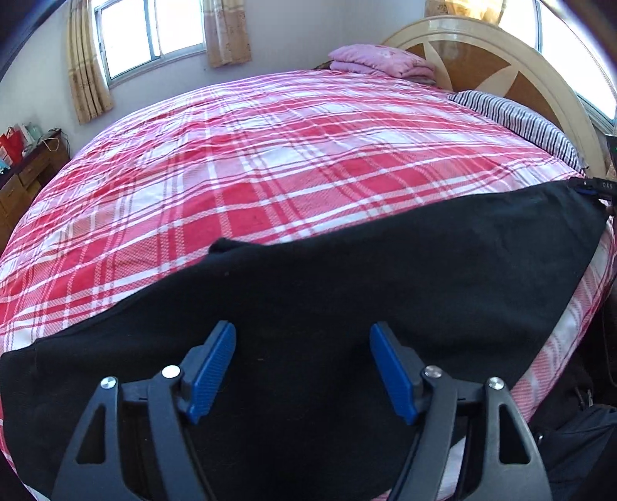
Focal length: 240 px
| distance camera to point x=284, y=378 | 0.10 meters |
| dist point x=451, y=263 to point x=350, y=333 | 0.09 meters |
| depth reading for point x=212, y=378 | 0.08 meters |
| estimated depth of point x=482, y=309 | 0.12 meters |
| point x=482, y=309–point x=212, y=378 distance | 0.16 meters |
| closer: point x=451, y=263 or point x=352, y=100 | point x=451, y=263 |
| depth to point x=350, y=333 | 0.12 meters |
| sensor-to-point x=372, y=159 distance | 0.24 meters |
